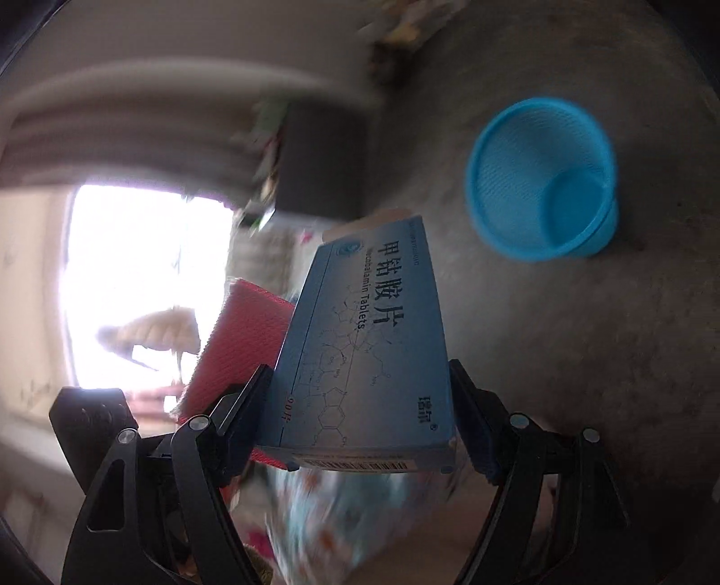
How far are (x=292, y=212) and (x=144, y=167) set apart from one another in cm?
86.7

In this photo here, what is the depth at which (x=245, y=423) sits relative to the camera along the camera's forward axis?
0.281ft

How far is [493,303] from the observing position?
0.619 meters

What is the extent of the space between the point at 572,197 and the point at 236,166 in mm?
1491

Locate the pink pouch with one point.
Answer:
(238, 341)

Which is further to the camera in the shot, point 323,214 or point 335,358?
point 323,214

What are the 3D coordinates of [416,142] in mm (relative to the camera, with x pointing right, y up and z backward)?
(223, 573, -902)

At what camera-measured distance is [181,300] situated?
7.127 feet

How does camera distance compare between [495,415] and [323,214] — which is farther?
[323,214]

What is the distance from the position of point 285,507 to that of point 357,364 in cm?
35.0

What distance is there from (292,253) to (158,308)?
4.397 ft

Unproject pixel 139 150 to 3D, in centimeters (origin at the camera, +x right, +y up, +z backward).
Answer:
(-113.6, 76.8, -95.8)

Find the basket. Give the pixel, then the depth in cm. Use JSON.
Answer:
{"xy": [540, 179], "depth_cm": 43.5}

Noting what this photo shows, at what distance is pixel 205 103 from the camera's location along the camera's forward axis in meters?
1.088

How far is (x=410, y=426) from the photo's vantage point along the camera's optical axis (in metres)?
0.082

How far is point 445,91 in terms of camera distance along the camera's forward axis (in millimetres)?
747

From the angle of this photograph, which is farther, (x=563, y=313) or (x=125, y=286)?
(x=125, y=286)

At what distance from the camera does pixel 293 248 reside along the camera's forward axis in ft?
8.279

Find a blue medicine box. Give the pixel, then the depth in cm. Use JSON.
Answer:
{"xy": [373, 355], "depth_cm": 11.2}

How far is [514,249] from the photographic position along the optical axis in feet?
1.231
